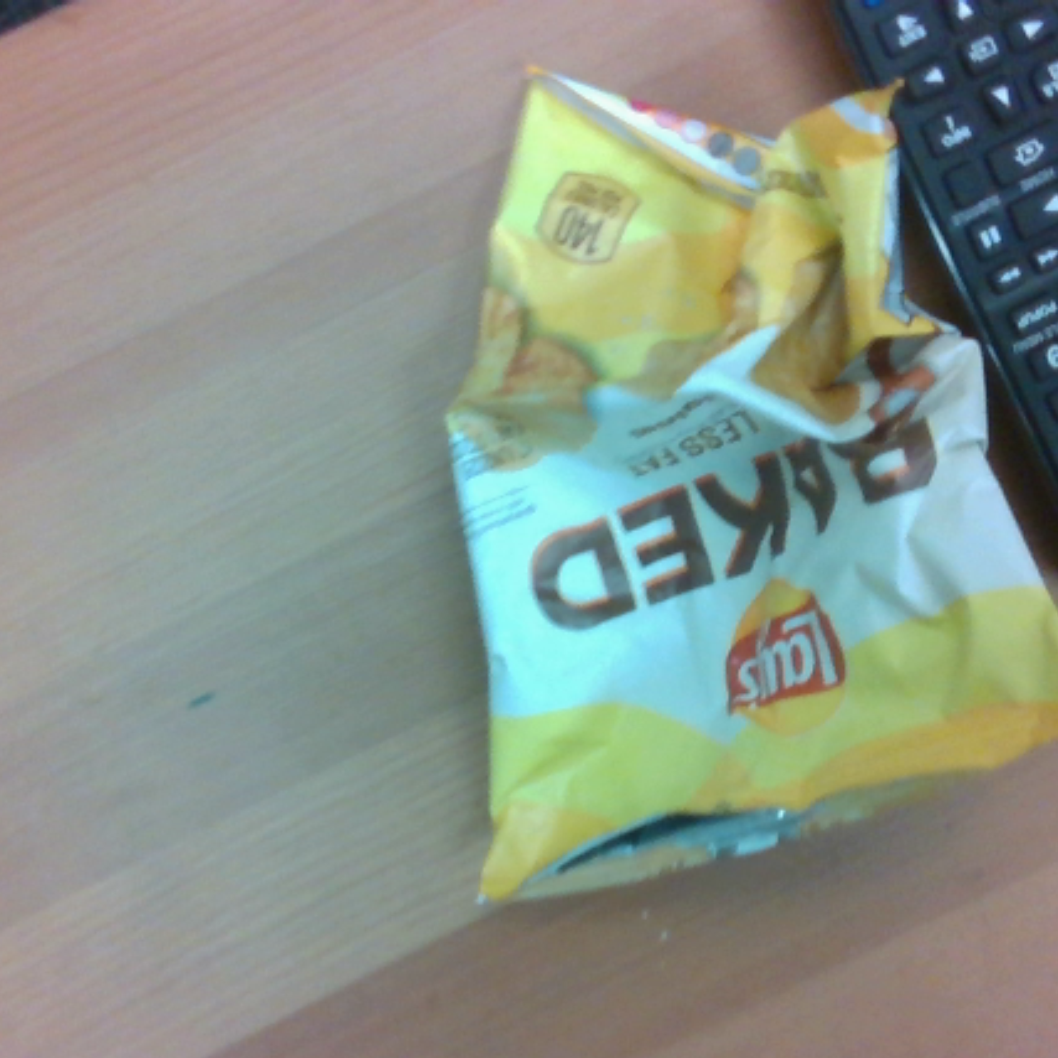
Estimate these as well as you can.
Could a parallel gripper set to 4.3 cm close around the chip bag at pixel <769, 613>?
No.
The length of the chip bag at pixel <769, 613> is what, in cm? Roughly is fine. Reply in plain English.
The maximum extent of the chip bag at pixel <769, 613> is roughly 14 cm.
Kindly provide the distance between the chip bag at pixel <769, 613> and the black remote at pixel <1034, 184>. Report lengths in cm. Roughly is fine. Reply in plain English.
The 3D distance between the chip bag at pixel <769, 613> and the black remote at pixel <1034, 184> comes to 10 cm.
